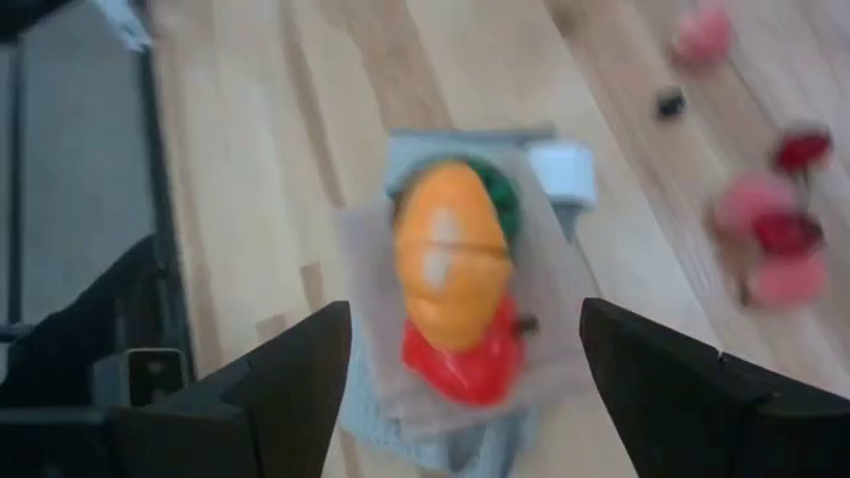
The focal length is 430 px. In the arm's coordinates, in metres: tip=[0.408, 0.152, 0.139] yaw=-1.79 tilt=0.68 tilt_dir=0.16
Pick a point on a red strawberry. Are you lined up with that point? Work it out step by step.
Red strawberry: pixel (789, 231)
Spot straight below the gripper: (505, 333)
Error right in the picture ≈ 0.128 m
Error up in the picture ≈ 0.046 m
Picture right, in the arm's axes = (cos(yaw), sin(yaw)) = (cos(-1.79), sin(-1.79)) = (-0.217, -0.976)
Picture up, in the arm's axes = (-sin(yaw), cos(yaw)) = (0.976, -0.217)
Move = error right · picture right + error up · picture up = 0.128 · (-0.217, -0.976) + 0.046 · (0.976, -0.217) = (0.017, -0.135) m
Target = tip + move = (0.408, 0.152) + (0.017, -0.135) = (0.425, 0.017) m
Length of the move = √(0.017² + (-0.135)²) = 0.136 m
Lined up (within 0.02 m)? 0.136 ≥ 0.02, so no
